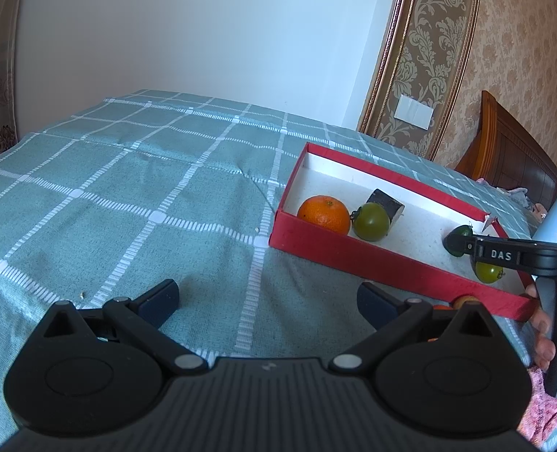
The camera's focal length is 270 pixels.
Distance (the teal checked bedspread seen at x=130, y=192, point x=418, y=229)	12.2 in
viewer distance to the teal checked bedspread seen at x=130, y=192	8.6 in
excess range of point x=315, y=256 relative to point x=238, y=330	2.3 in
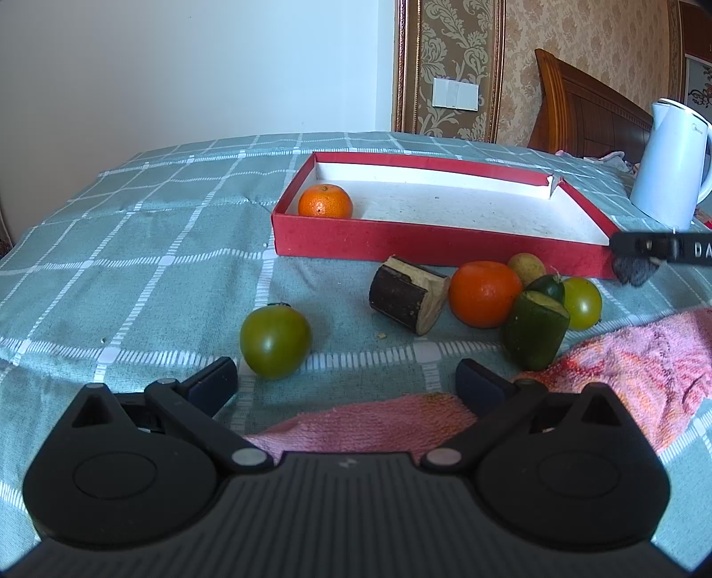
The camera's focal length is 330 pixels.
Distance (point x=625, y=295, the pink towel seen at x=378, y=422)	9.7 in
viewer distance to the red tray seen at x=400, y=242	8.8 in
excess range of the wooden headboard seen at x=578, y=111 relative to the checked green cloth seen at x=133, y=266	28.5 in
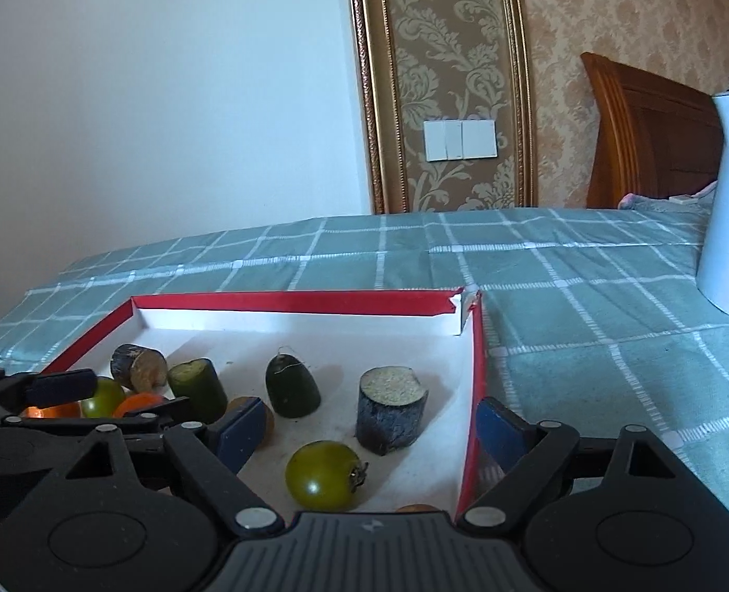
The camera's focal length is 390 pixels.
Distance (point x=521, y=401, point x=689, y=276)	12.0 in
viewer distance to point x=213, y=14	25.3 in
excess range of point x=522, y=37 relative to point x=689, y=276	15.2 in
